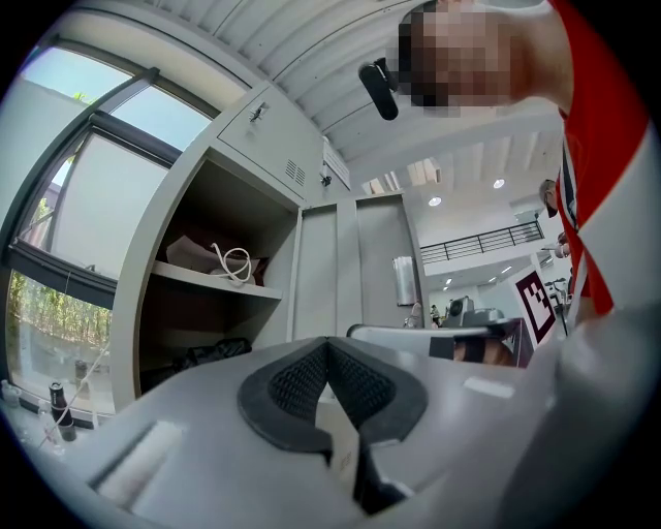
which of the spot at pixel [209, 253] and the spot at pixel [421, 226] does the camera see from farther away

The spot at pixel [421, 226].

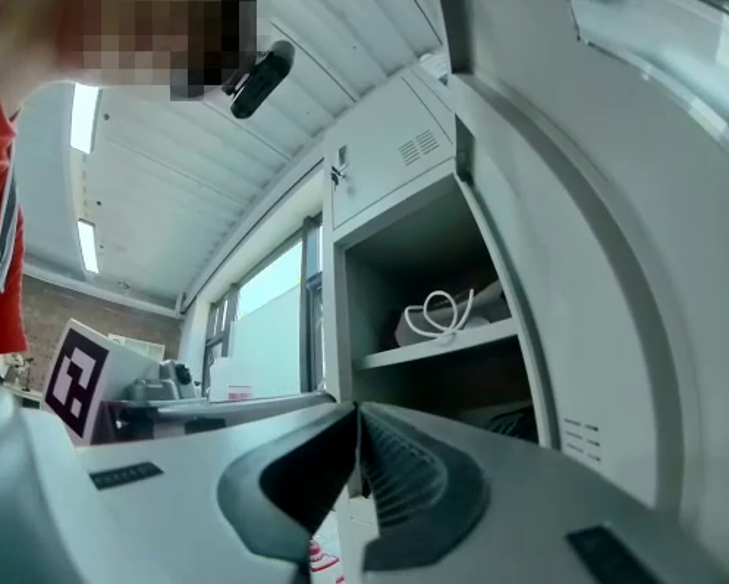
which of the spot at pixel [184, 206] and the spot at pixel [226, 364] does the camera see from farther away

The spot at pixel [184, 206].

